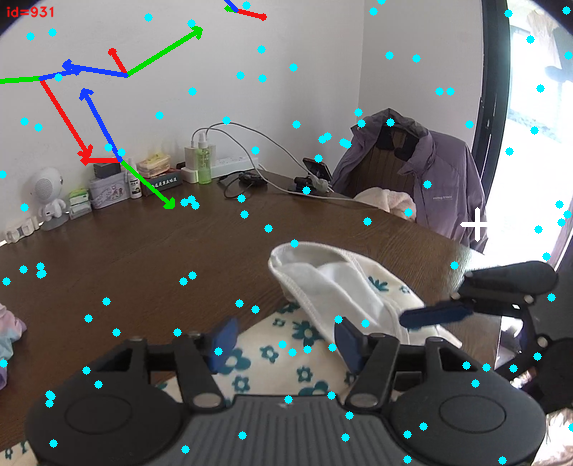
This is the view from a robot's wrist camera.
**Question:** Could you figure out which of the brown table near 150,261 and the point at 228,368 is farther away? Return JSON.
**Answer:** {"answer": "brown table near 150,261"}

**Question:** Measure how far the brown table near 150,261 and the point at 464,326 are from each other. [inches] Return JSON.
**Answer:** {"answer_in": 16.0}

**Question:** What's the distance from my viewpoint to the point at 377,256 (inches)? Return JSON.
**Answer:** {"answer_in": 14.5}

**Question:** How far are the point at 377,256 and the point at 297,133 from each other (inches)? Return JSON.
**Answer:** {"answer_in": 28.9}

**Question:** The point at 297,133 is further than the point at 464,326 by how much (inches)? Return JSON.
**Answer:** {"answer_in": 26.3}

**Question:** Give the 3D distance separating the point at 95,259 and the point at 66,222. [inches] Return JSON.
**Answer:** {"answer_in": 9.1}

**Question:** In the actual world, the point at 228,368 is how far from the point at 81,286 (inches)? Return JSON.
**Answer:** {"answer_in": 9.9}

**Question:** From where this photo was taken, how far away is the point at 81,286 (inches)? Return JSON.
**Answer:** {"answer_in": 10.8}

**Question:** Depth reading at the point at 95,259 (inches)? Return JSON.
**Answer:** {"answer_in": 12.9}

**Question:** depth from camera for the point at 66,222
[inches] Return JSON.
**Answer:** {"answer_in": 16.9}

